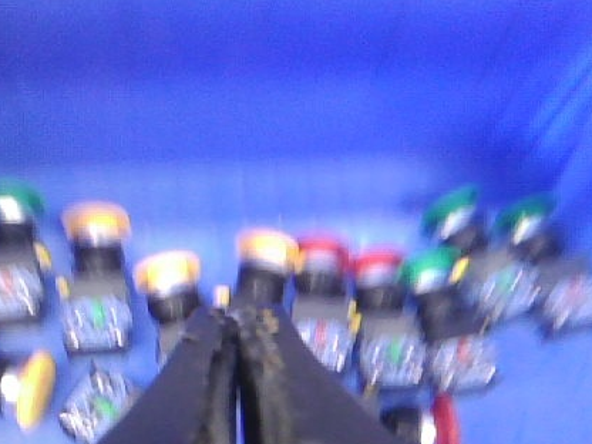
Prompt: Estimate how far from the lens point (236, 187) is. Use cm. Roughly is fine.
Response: Approximately 46 cm.

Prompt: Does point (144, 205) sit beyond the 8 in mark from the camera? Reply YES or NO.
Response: YES.

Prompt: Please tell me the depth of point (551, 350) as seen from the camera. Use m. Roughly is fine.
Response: Approximately 0.43 m.

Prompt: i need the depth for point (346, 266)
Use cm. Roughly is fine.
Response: Approximately 45 cm.

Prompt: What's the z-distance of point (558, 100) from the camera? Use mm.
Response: Approximately 439 mm.

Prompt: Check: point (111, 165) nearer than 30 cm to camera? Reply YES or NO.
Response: NO.

